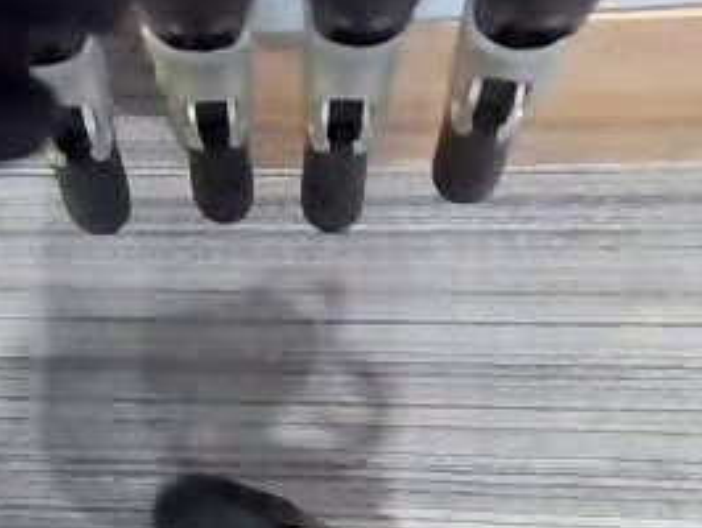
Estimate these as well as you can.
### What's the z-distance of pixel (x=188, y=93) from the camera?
17.4 cm

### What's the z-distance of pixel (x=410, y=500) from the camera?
57.1 cm

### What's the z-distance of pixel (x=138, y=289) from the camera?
61.0 cm

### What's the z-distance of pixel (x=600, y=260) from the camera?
60.3 cm

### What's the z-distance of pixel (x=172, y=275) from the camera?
61.2 cm

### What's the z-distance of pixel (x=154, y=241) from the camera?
61.8 cm

